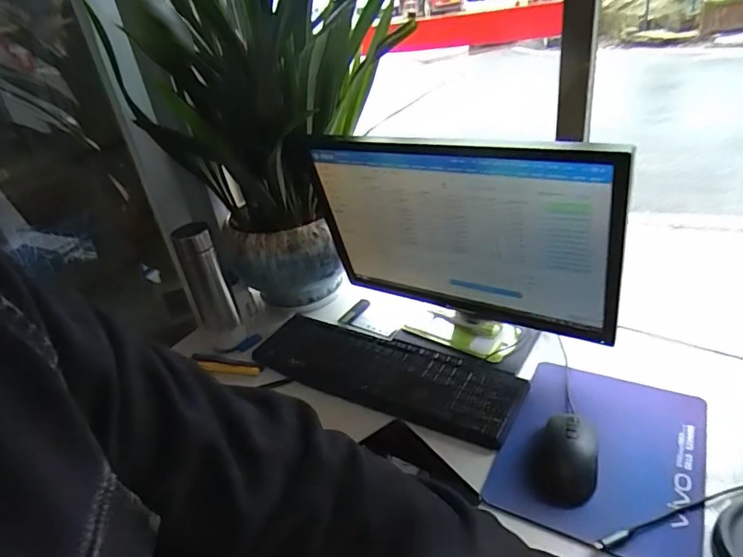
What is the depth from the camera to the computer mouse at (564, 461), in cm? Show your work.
Edge pixels: (564, 413), (564, 508)
True span across the line of sight ~ 10.8 cm
Apparent span = 508 - 413 = 95 px
Focal length ~ 490 px
Distance = focal length * true span / apparent span = 490 * 10.8 / 95 = 55.7 cm
